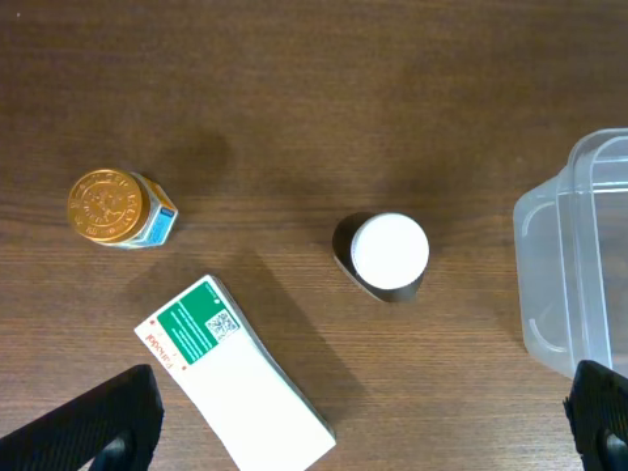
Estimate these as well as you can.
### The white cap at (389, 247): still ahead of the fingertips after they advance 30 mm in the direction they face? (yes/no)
yes

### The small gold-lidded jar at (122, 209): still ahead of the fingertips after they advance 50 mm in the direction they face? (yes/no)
yes

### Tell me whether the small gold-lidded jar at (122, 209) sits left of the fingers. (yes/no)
yes

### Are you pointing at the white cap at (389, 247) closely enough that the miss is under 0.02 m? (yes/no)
yes

